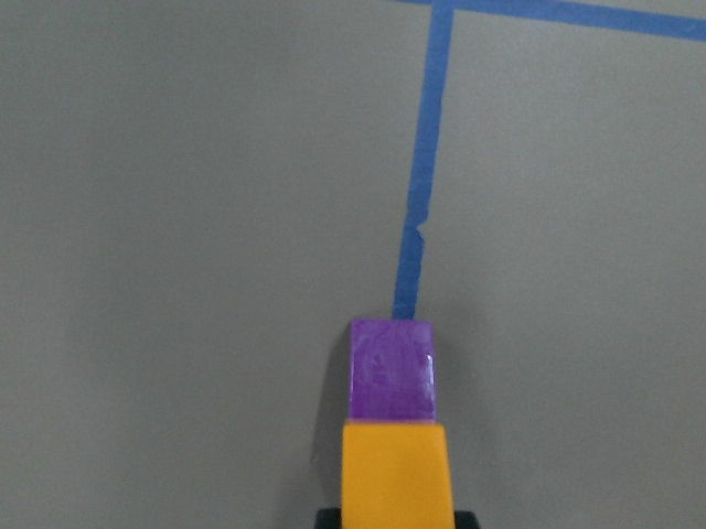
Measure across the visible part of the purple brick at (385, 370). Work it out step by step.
Real size: about 3.0 cm
Opposite edges: (351, 370), (432, 370)
Size in pixels = 432 - 351 = 81 px
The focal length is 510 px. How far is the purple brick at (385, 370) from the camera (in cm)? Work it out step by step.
Distance from the camera = focal length * real size / size in pixels = 510 * 3.0 / 81 = 18.9 cm
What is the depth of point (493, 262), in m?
0.215
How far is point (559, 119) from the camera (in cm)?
21.9
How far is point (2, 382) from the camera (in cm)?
21.1
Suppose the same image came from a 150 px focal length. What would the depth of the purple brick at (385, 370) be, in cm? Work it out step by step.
Distance from the camera = focal length * real size / size in pixels = 150 * 3.0 / 81 = 5.6 cm
